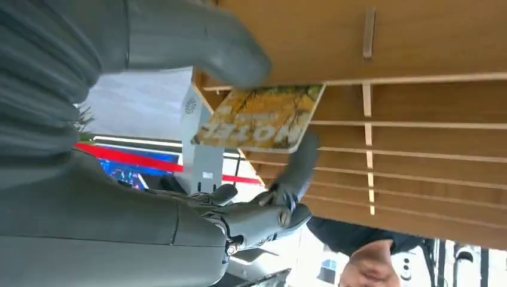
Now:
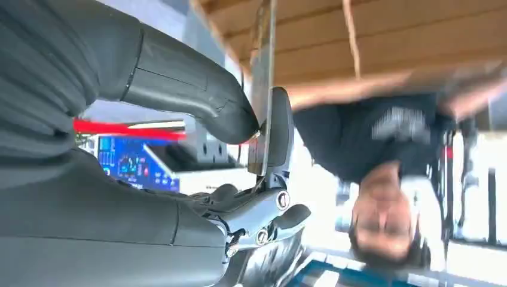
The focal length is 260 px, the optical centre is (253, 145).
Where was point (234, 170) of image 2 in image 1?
hidden
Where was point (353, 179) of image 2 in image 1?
[344, 248]
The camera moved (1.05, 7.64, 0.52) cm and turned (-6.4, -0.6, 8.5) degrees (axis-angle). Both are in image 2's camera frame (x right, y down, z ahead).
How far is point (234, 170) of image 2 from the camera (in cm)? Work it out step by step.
In image 1: hidden, so can't triangulate
Depth: about 145.2 cm
